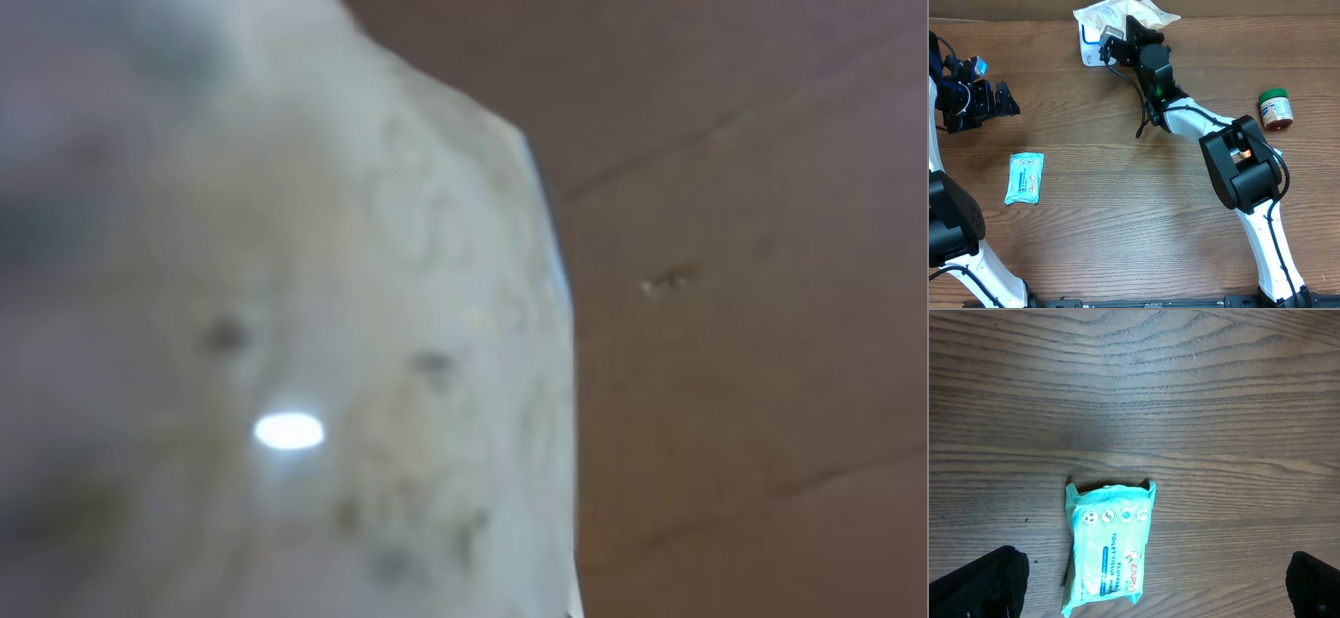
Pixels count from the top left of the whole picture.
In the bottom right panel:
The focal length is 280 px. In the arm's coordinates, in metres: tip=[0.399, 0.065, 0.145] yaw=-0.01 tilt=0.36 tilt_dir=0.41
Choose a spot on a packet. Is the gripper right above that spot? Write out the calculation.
Packet: at (1107, 545)
Where the gripper would land: (1094, 451)
Offset right in the picture ≈ 0.004 m
Offset up in the picture ≈ -0.078 m
Picture right, in the arm's axes = (cos(yaw), sin(yaw)) = (cos(-0.01), sin(-0.01)) = (1.000, -0.010)
Picture up, in the arm's axes = (-sin(yaw), cos(yaw)) = (0.010, 1.000)
Move = offset right × picture right + offset up × picture up = 0.004 × (1.000, -0.010) + (-0.078) × (0.010, 1.000) = (0.003, -0.078) m
Goal = tip + move = (0.399, 0.065) + (0.003, -0.078) = (0.402, -0.013) m
Distance to move = √(0.003² + (-0.078)²) = 0.078 m
Lined up (within 0.02 m)? 0.078 ≥ 0.02, so no
